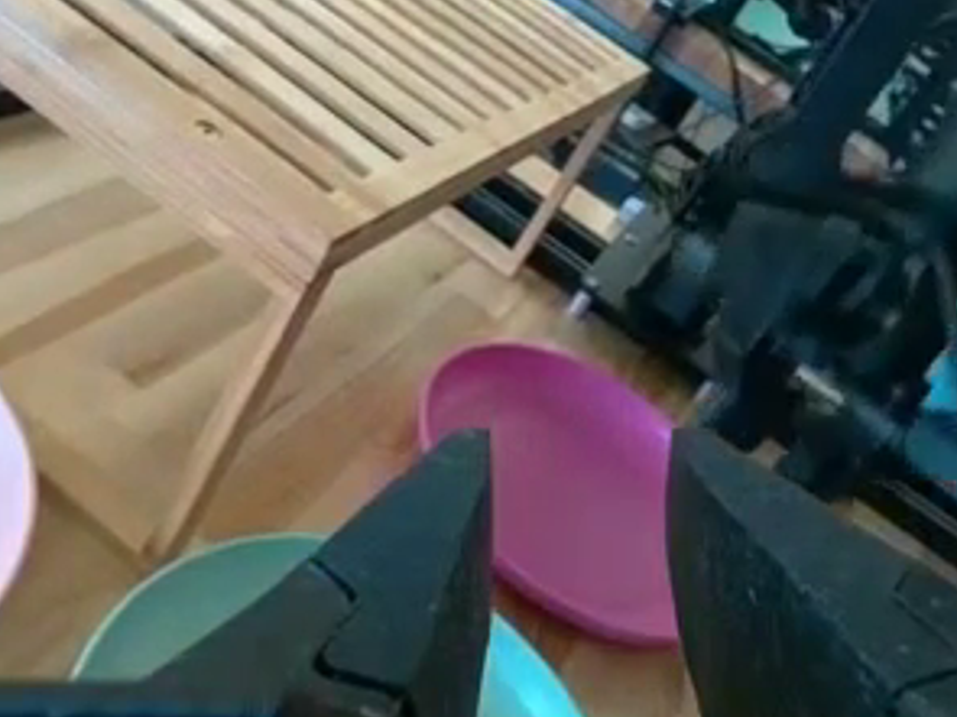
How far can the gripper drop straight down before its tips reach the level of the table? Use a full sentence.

The fingertips are 27 centimeters off the table.

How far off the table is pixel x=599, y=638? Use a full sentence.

Measured up from the table, pixel x=599, y=638 is at 0 centimeters.

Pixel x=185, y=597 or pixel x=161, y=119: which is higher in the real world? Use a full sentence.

The one that's higher is pixel x=161, y=119.

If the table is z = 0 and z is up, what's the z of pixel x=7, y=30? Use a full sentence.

Pixel x=7, y=30 is 16 centimeters above the table.

